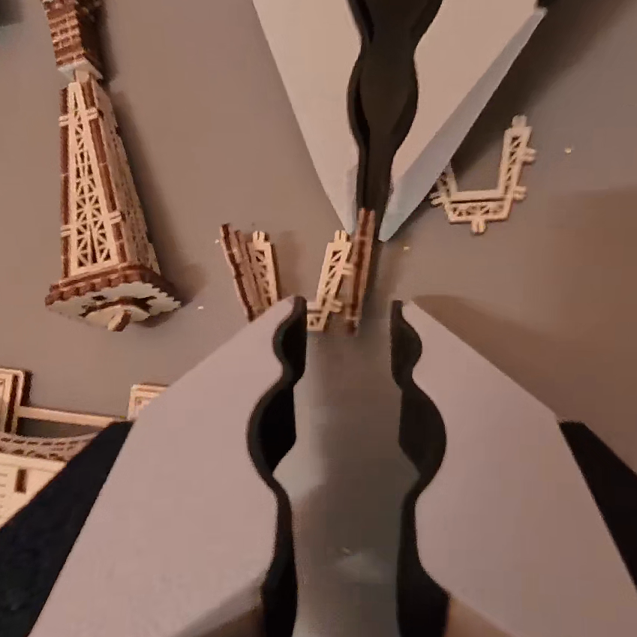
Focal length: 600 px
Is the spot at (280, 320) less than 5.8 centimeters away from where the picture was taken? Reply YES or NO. NO
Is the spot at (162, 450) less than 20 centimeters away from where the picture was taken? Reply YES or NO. YES
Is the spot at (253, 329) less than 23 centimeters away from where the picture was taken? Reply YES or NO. YES
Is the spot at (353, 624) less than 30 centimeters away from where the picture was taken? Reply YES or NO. YES
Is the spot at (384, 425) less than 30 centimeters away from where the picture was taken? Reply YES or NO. YES
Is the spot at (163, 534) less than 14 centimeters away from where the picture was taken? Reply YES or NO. YES
